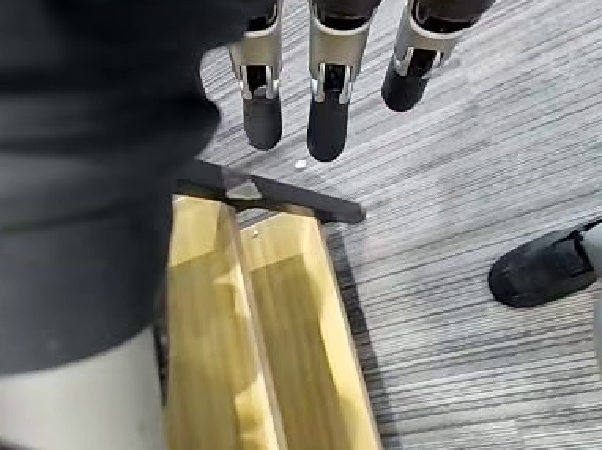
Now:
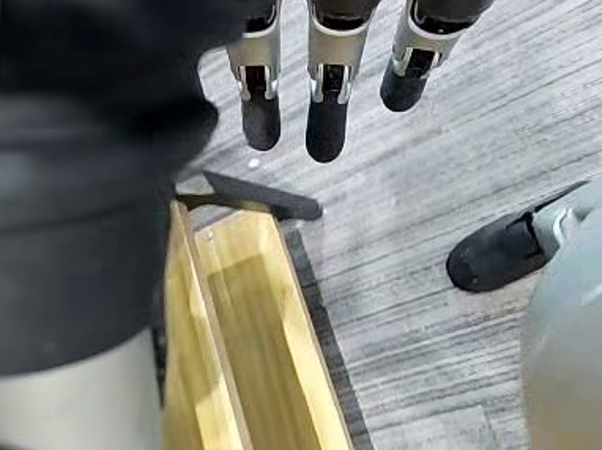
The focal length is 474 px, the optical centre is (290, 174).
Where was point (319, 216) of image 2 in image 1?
[361, 220]
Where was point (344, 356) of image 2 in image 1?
[379, 359]
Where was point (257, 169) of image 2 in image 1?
[303, 170]
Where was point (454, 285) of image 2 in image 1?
[495, 298]
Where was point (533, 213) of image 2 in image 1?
[582, 231]
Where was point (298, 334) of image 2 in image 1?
[335, 334]
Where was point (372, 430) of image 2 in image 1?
[403, 433]
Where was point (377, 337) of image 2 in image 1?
[413, 343]
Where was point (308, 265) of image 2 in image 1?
[347, 267]
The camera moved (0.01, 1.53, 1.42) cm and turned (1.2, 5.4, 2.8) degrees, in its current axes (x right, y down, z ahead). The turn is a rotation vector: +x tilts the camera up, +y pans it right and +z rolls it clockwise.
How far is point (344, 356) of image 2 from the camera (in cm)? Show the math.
Same point in image 1: (379, 359)
Lens distortion: small
Without the rotation = (379, 359) rotated by (-1.2, -5.4, -2.8) degrees = (343, 364)
Disparity in y = 364 - 356 = 8 px, too small to triangulate
Depth by eye: about 57.7 cm
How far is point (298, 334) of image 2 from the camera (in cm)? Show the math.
Same point in image 1: (335, 334)
Lens distortion: small
Without the rotation = (335, 334) rotated by (-1.2, -5.4, -2.8) degrees = (298, 343)
Disparity in y = 343 - 334 = 9 px, too small to triangulate
Depth by eye: about 50.6 cm
